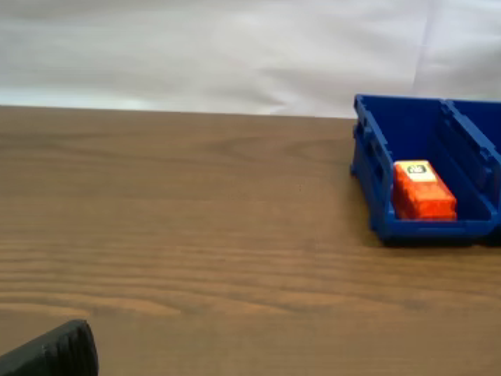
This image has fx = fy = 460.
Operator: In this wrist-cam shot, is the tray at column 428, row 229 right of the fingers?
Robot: Yes
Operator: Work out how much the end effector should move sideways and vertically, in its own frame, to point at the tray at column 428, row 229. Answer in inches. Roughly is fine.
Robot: Move the gripper 3 in right and 5 in down.
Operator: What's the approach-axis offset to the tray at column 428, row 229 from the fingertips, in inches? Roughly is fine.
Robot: 10 in ahead.
